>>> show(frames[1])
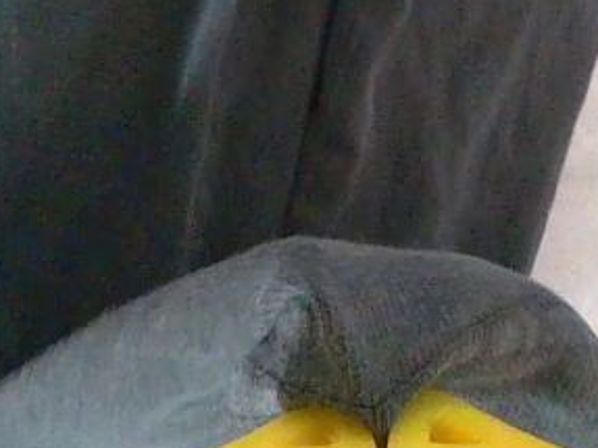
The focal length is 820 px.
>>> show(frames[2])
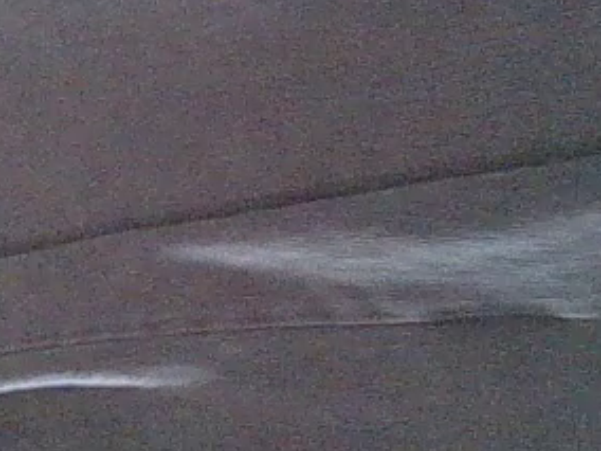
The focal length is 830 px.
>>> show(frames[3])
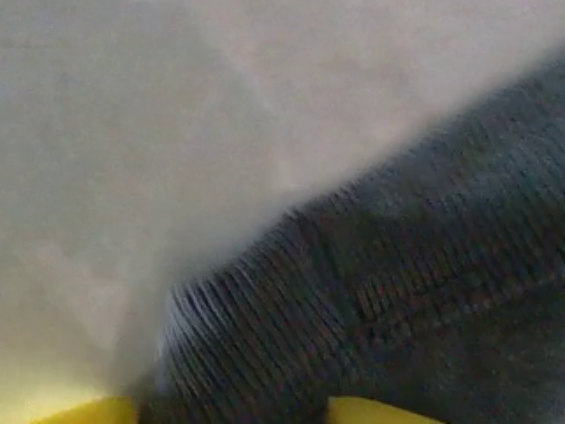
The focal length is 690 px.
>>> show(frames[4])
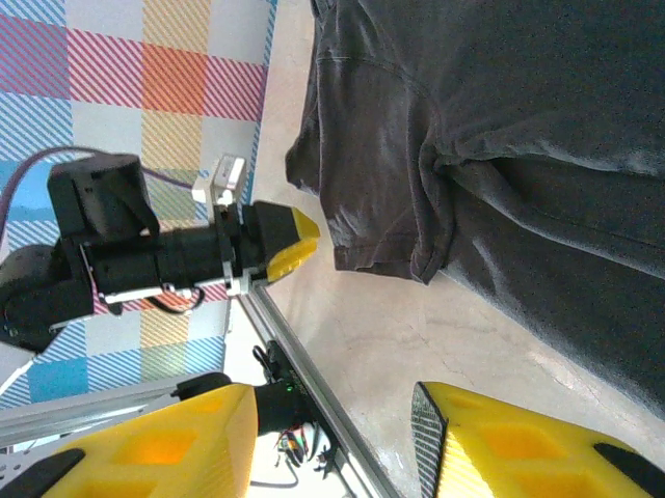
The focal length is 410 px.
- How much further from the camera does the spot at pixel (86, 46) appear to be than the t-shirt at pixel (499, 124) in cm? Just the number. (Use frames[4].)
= 28.3
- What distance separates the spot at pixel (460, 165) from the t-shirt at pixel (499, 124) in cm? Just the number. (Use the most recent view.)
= 3.5
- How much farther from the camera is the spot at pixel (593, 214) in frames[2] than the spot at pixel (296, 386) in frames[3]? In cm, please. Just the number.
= 10.0
